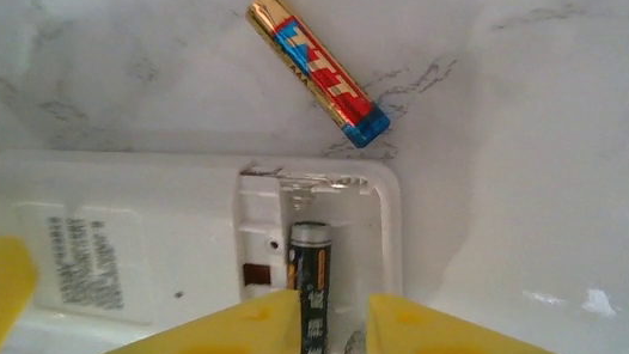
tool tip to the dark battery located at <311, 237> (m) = 0.021
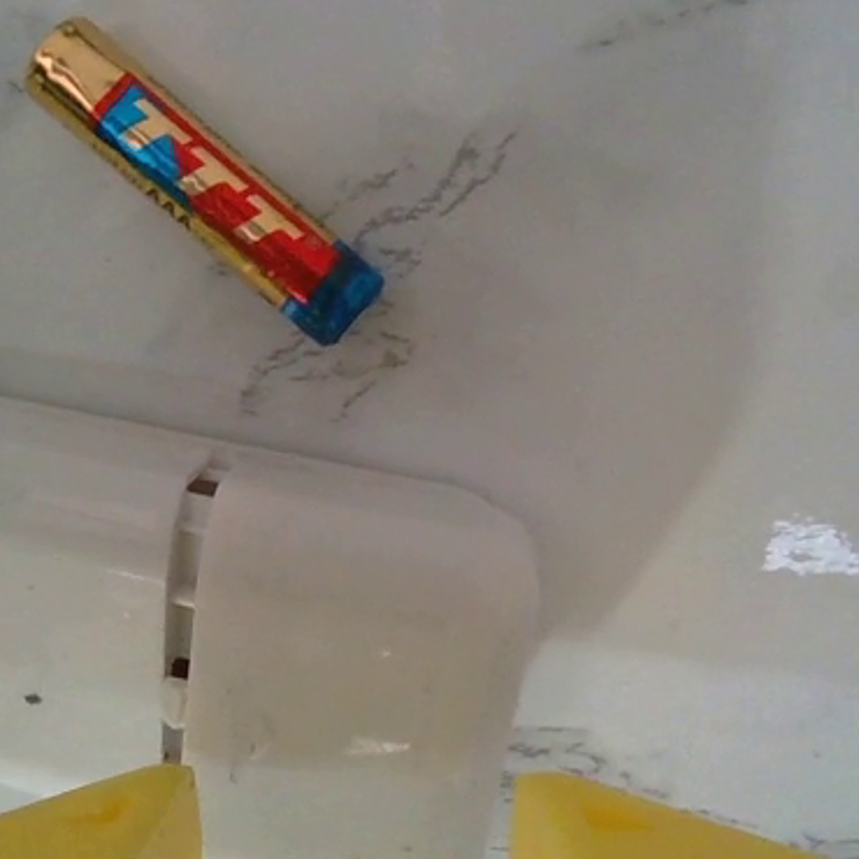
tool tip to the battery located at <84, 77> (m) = 0.080
